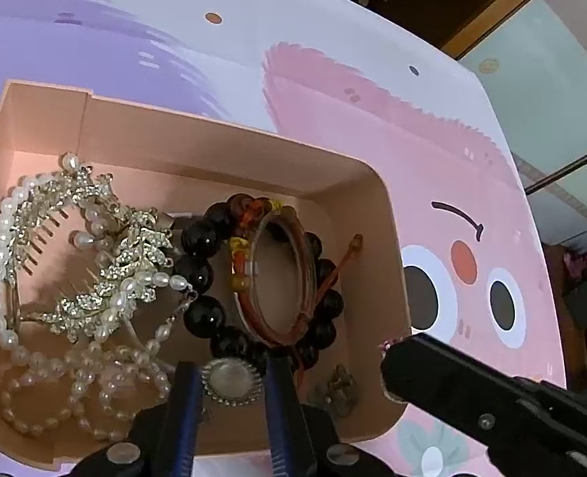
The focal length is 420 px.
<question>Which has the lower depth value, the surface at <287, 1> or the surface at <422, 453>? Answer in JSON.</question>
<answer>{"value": "surface at <422, 453>"}</answer>
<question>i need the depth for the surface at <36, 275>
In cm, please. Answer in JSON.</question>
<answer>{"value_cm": 14.4}</answer>
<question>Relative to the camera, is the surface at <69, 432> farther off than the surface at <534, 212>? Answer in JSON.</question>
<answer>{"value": false}</answer>
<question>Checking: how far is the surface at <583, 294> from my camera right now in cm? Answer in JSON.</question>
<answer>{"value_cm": 179.0}</answer>
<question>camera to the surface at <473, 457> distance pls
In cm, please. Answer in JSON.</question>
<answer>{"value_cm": 24.0}</answer>
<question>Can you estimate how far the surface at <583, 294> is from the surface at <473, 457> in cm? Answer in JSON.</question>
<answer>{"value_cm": 210.4}</answer>
